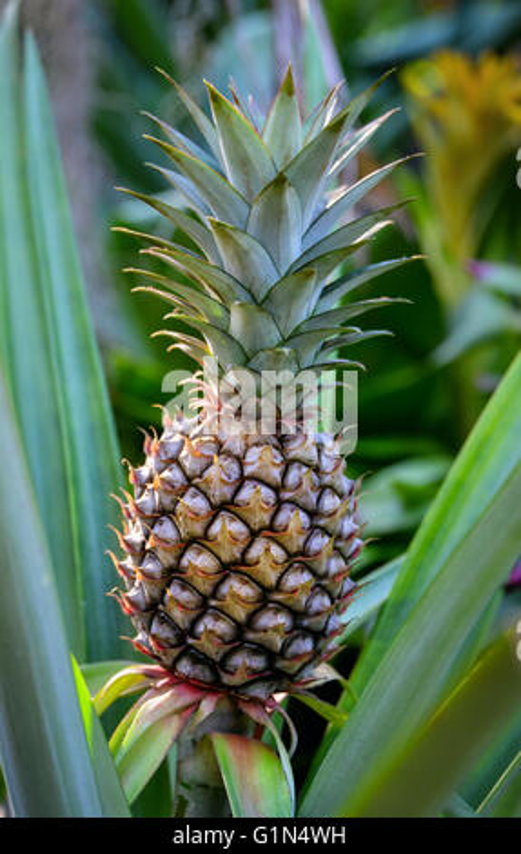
Could you tell me the width of the pineapple crown at <267, 231> (mm)? Tell me briefly.
About 143 mm, judging by the image.
From the camera's point of view, which is nearer: the pineapple crown at <267, 231> or the green plant leaf at <71, 375>? Tell me briefly.
The pineapple crown sits closer.
How much length does the pineapple at <253, 489> have (mm)? Tell me briefly.
I'd guess 289 mm.
How far from the camera would you say the pineapple at <253, 489> is (mm)? Tell me briefly.
Roughly 562 mm from the viewpoint.
